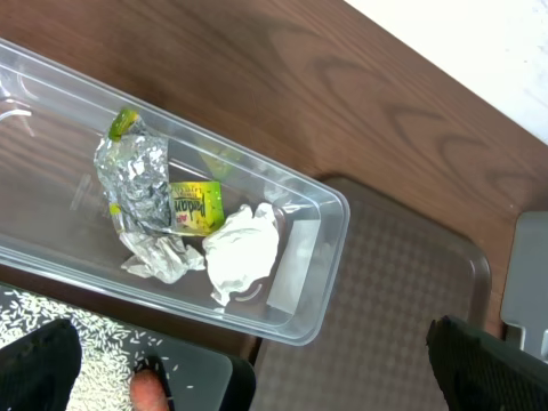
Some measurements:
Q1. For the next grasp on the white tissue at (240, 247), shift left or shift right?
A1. Easy: left.

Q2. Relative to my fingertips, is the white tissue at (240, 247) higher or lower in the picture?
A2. In the picture, the white tissue at (240, 247) appears higher than the fingertips.

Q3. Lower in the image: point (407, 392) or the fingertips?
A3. Point (407, 392) is lower in the image.

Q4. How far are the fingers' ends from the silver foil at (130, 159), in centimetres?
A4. Around 21.0 cm to the silver foil at (130, 159).

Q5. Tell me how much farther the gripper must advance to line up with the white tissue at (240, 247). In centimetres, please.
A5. Something like 22.8 cm.

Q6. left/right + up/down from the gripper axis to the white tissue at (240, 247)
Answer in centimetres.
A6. Move 1.1 cm left and 11.8 cm down.

